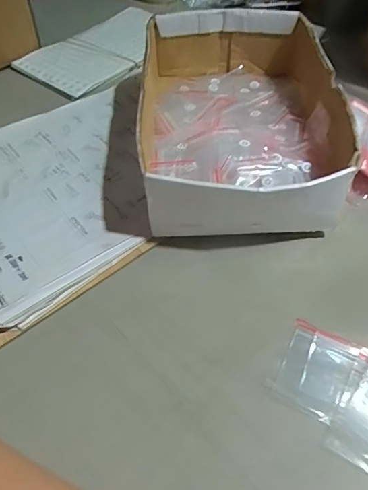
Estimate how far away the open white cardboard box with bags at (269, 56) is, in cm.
37.2
